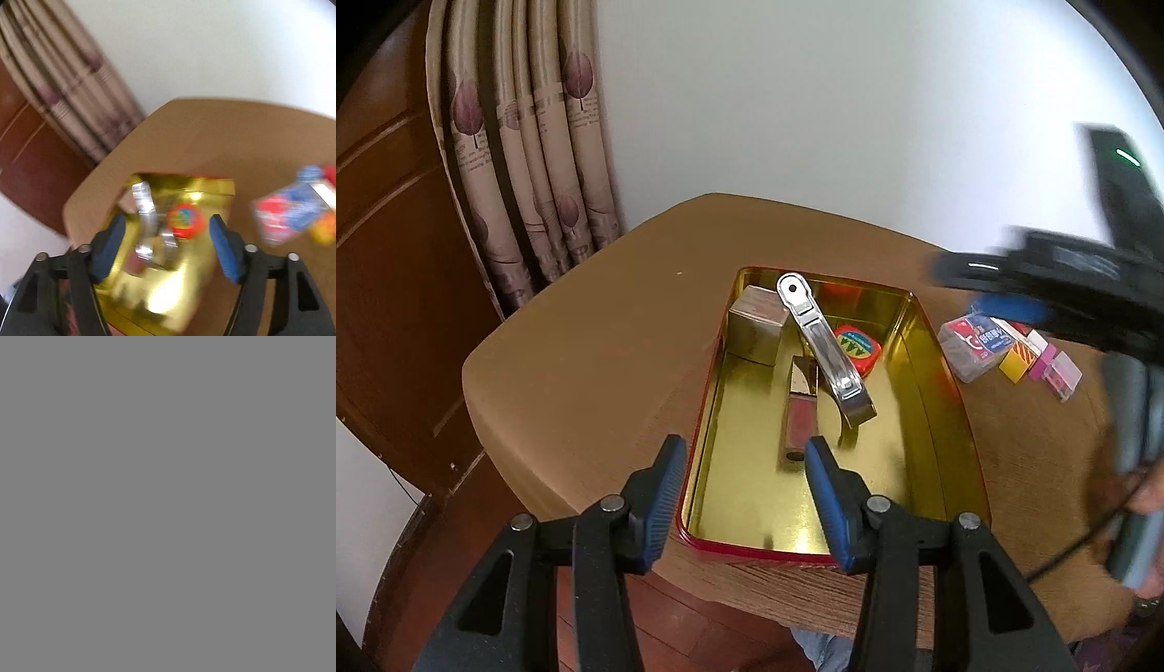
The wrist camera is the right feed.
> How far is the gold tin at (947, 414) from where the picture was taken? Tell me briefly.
Seen from the camera, the gold tin at (947, 414) lies at a depth of 208 mm.
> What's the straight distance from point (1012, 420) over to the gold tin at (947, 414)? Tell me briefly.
The distance from point (1012, 420) to the gold tin at (947, 414) is 122 mm.
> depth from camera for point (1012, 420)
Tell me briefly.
From the viewpoint of this photo, point (1012, 420) is 240 mm away.
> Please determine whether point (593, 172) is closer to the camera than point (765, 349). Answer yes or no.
No
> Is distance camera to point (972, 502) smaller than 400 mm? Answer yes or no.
Yes
